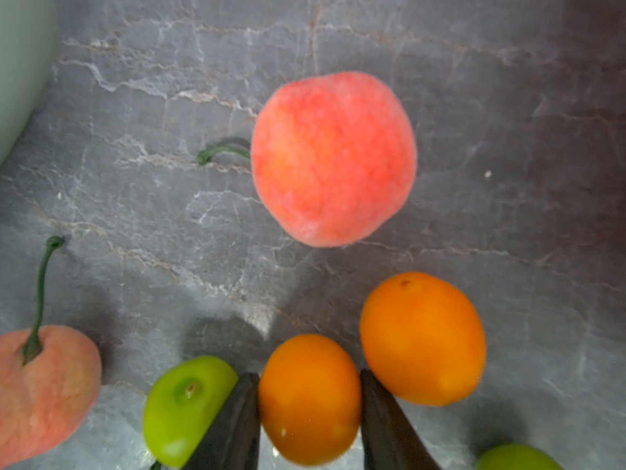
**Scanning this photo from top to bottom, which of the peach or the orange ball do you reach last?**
the orange ball

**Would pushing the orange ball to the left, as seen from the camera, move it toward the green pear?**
yes

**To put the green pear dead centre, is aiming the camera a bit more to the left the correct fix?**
yes

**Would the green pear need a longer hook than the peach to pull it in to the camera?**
yes

